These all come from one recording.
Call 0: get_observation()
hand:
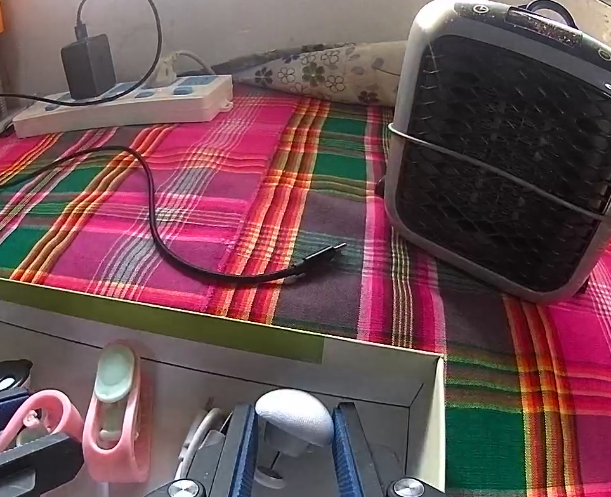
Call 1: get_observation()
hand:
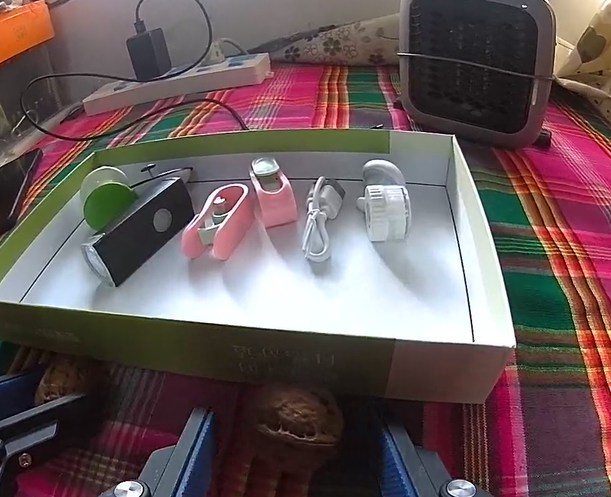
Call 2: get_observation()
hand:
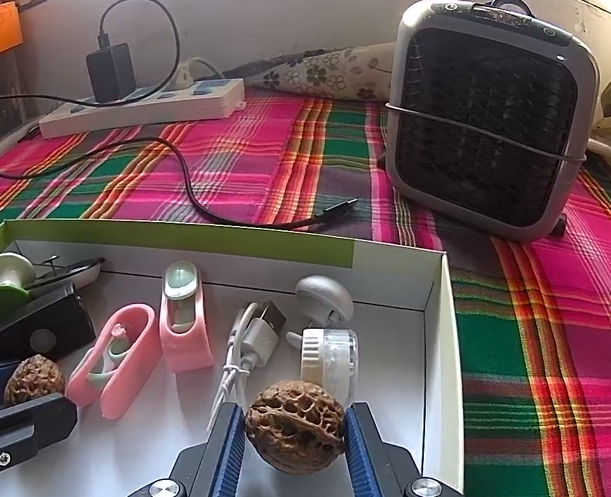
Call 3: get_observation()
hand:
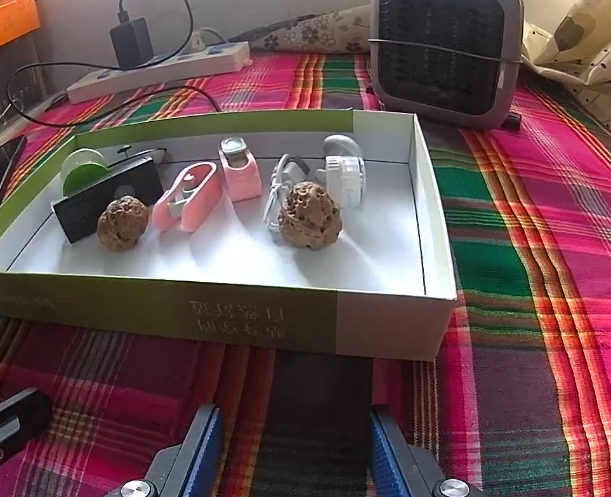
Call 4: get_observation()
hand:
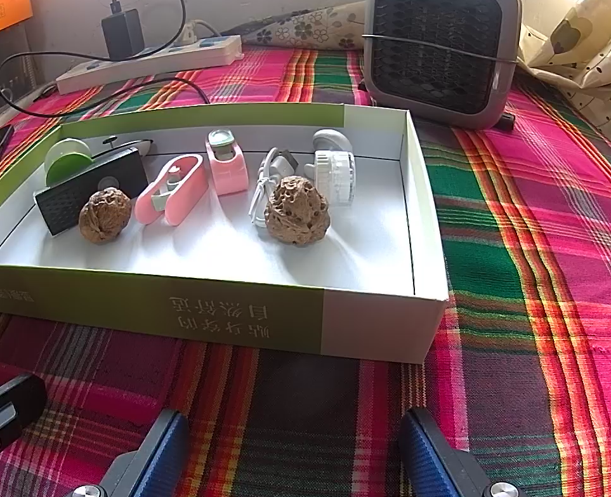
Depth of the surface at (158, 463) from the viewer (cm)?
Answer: 8.1cm
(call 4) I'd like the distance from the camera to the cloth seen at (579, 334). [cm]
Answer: 14.2cm
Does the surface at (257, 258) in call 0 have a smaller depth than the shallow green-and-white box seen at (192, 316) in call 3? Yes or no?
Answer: no
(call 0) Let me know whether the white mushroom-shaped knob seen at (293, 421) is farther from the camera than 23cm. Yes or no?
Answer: no
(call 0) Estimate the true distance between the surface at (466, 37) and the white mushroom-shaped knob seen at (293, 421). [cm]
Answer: 15.5cm
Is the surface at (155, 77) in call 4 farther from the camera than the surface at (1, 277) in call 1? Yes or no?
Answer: yes
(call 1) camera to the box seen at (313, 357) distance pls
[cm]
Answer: 11.6cm
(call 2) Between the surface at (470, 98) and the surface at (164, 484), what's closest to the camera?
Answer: the surface at (164, 484)
